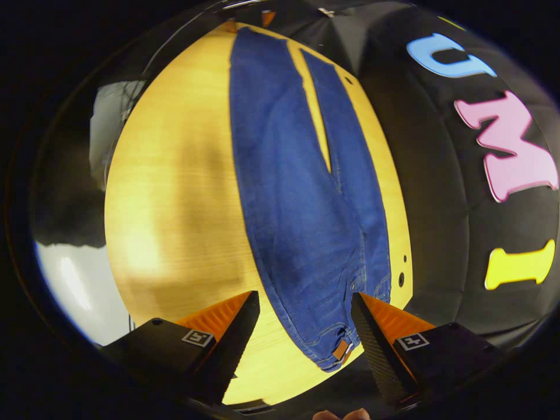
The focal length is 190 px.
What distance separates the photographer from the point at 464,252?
355 millimetres

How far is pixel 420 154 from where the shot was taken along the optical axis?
500mm

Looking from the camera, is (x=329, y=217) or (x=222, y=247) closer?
(x=222, y=247)

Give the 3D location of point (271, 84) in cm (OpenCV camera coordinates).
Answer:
(-2.7, -27.2, 28.4)

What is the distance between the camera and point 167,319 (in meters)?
0.122

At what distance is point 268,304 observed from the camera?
0.192m

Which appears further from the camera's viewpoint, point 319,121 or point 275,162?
point 319,121

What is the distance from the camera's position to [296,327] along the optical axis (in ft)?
0.647

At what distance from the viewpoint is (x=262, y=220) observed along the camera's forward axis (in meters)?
0.217

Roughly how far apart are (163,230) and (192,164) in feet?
0.269

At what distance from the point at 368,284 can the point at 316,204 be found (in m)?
0.212

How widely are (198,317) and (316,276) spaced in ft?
0.601

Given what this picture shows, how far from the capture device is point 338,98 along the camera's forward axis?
47.0cm

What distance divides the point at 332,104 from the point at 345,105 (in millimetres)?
95

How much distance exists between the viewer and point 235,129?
218 millimetres

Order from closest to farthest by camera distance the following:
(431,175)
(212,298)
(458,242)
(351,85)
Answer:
(212,298)
(458,242)
(431,175)
(351,85)

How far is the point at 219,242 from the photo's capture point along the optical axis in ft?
0.593

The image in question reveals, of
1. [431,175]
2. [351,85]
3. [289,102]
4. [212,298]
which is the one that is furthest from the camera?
[351,85]

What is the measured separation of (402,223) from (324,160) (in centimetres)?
43.3

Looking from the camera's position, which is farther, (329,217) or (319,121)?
(319,121)

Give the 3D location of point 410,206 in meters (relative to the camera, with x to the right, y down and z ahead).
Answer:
(0.481, -0.019, 0.570)

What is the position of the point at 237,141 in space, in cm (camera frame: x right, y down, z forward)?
(-5.6, -9.7, 21.7)

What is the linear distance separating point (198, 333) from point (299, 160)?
27.4cm
